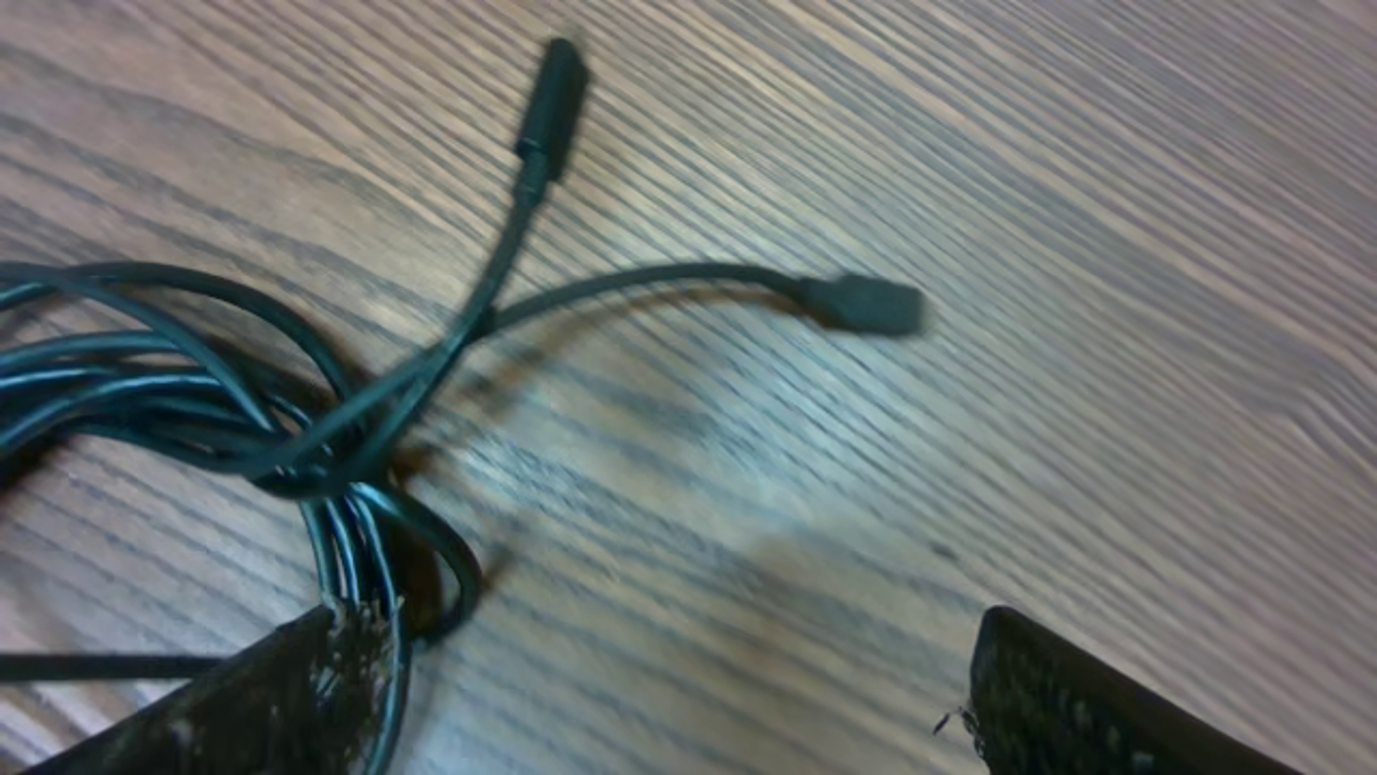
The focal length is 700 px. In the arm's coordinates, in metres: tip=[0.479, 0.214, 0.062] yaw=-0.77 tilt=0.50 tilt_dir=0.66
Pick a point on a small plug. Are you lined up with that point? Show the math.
Small plug: pixel (863, 304)
Where the gripper would land: (658, 554)
Error right in the image ≈ 0.048 m
Error up in the image ≈ 0.059 m
Image right, in the arm's axes = (cos(yaw), sin(yaw)) = (cos(-0.77), sin(-0.77)) = (0.718, -0.696)
Image up, in the arm's axes = (-sin(yaw), cos(yaw)) = (0.696, 0.718)
Move = error right · image right + error up · image up = 0.048 · (0.718, -0.696) + 0.059 · (0.696, 0.718) = (0.076, 0.009) m
New position = tip + move = (0.479, 0.214) + (0.076, 0.009) = (0.555, 0.223) m
Length of the move = √(0.076² + 0.009²) = 0.077 m
Lined up (within 0.02 m)? 0.077 ≥ 0.02, so no
